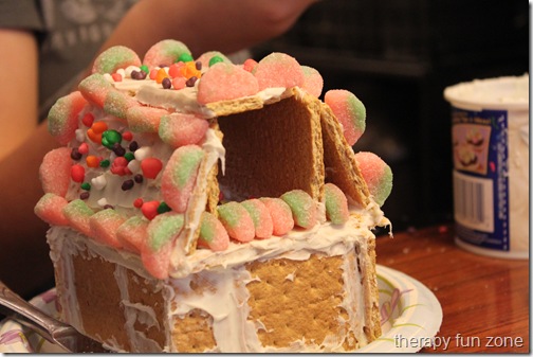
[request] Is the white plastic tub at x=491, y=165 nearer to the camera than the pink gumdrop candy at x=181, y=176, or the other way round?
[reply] pink gumdrop candy
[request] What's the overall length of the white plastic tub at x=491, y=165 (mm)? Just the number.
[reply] 106
